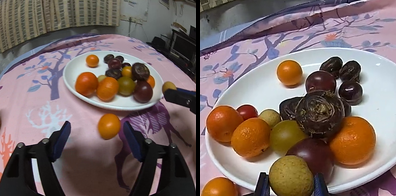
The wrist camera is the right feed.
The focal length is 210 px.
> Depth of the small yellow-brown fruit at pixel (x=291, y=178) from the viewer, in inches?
approx. 4.6 inches
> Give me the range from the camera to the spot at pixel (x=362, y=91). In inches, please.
approx. 10.7 inches
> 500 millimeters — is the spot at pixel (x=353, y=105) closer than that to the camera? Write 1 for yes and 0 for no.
1
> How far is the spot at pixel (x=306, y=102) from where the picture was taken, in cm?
approx. 18.1 centimeters
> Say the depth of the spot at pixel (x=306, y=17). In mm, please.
approx. 545 millimeters
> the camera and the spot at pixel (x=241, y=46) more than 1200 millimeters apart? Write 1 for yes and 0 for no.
0
